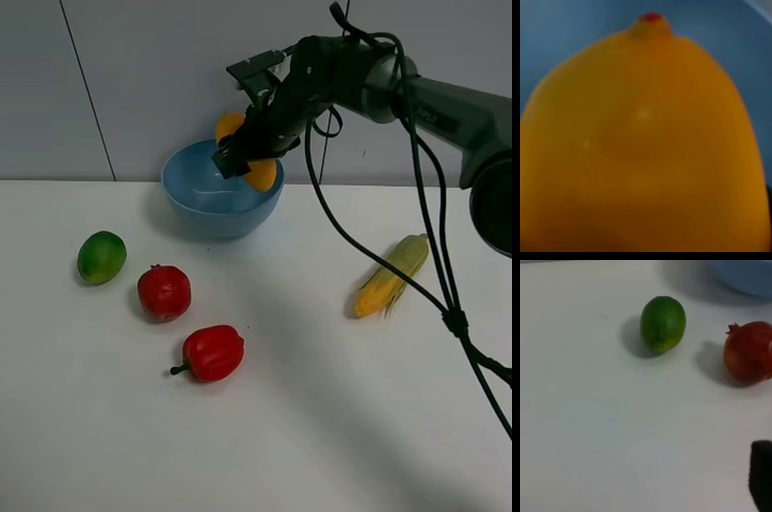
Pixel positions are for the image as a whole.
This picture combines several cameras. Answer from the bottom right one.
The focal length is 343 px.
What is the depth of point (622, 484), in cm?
36.0
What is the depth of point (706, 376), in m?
0.455
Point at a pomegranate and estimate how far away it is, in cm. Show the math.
Location: (755, 352)
Edge pixels: (756, 321), (756, 382)
Size in pixels = 382 - 321 = 61 px
True size ≈ 7.3 cm
Depth = focal length · true size / size in pixels = 343 · 7.3 / 61 = 41.0 cm
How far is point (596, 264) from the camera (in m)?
0.636
